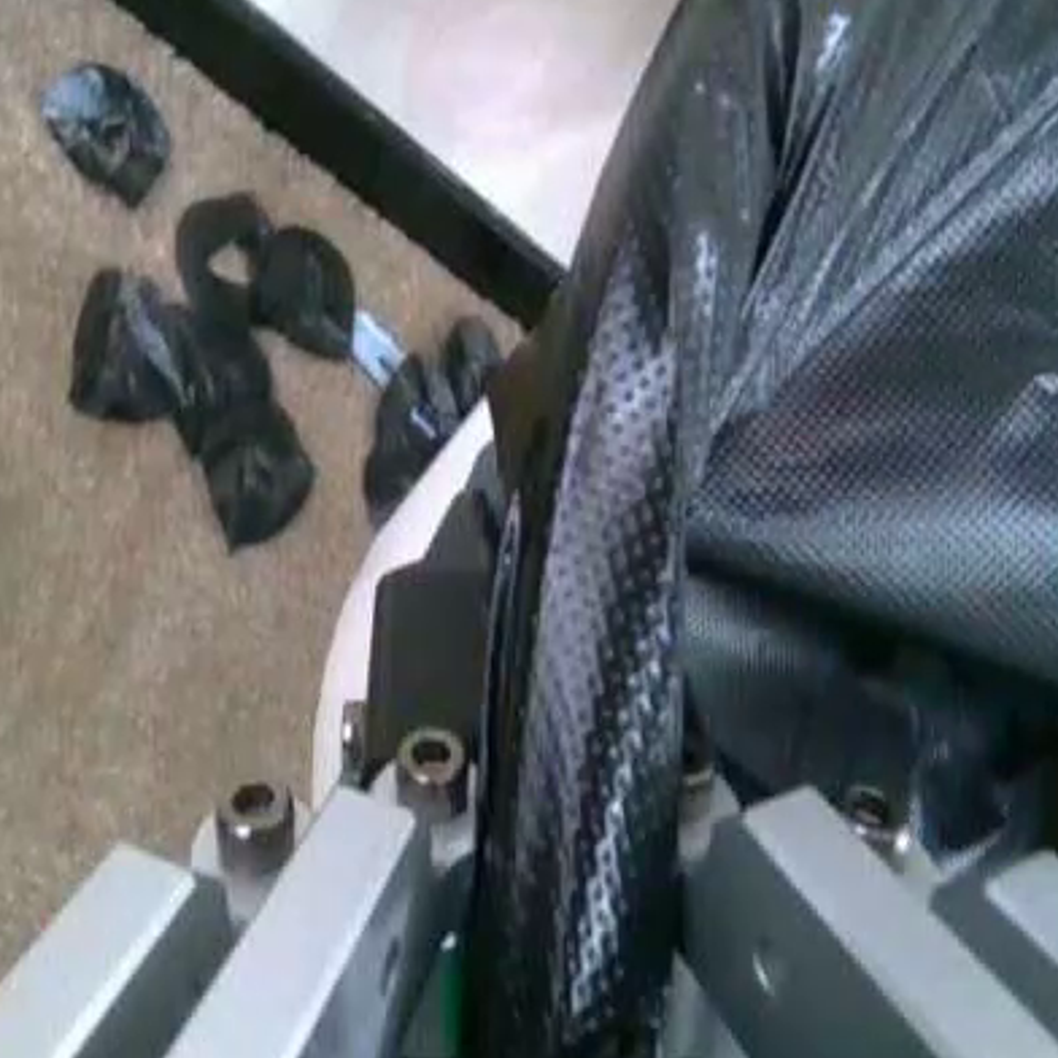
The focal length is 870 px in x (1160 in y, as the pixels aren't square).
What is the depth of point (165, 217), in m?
0.48
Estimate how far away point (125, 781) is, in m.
0.41
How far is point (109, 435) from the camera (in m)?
0.44
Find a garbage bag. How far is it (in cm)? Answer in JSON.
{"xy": [109, 125], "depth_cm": 46.7}
